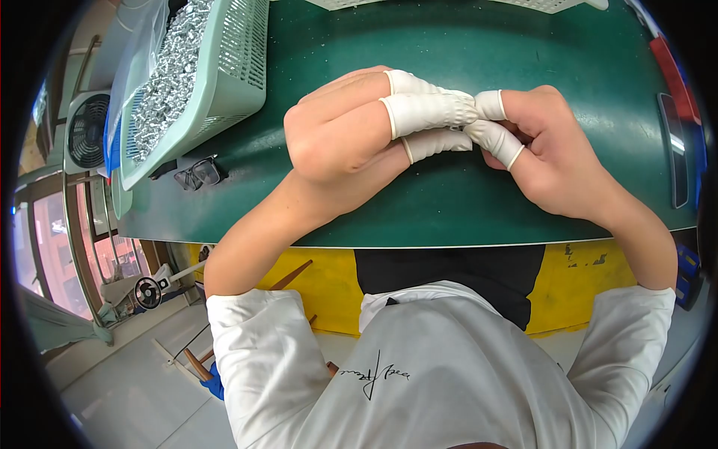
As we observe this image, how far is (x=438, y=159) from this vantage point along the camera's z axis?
188mm

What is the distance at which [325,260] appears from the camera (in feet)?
4.116

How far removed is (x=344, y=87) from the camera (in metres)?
0.095

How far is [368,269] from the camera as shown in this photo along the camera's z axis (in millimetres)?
508

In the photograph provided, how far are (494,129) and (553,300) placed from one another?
53.36 inches

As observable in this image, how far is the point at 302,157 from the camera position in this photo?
9.6 cm

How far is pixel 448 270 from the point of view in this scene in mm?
453

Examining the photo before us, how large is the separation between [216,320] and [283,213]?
0.637 ft

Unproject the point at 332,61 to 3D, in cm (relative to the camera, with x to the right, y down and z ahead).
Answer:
(-3.5, -16.6, 18.8)

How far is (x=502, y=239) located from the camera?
0.192m

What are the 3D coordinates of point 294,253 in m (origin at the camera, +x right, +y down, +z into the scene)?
(-0.426, 0.169, 1.307)

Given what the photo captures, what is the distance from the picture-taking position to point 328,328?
152.0 centimetres

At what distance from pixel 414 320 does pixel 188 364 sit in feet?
4.713

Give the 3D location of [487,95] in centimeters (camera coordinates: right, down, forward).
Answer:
(7.5, -8.0, 11.2)

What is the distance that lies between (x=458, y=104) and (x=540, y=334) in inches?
59.98

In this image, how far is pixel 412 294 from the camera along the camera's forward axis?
0.456 metres

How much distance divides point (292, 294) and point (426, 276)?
27.6 cm
